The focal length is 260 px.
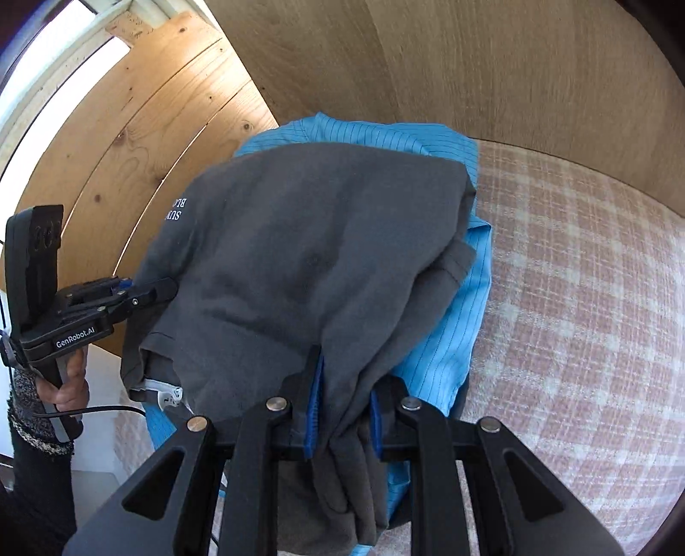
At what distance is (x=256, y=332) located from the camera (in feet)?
0.431

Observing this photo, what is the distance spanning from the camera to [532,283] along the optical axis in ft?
0.554

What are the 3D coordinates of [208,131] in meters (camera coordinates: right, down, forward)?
(-0.163, -0.185, 0.252)

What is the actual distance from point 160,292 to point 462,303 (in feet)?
0.617

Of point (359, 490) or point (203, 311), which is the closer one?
point (359, 490)

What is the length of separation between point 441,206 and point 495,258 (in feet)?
0.378

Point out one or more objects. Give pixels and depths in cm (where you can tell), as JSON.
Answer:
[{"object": "checked pink bedspread", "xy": [578, 299]}, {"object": "grey shirt", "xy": [308, 239], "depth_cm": 13.1}, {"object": "blue garment", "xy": [449, 342]}]

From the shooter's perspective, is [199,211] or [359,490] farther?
[199,211]

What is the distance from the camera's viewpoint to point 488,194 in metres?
0.210

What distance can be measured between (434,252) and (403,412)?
66 millimetres

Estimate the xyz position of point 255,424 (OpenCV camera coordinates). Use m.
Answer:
(-0.025, 0.041, 0.065)

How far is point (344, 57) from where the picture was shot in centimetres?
19.0

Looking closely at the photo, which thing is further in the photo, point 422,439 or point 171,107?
point 171,107

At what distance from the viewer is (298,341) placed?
127 mm

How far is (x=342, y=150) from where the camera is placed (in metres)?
0.140

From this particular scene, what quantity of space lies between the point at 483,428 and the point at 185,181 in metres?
0.342

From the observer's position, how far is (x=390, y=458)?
65mm

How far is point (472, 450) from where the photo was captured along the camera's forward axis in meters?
0.061
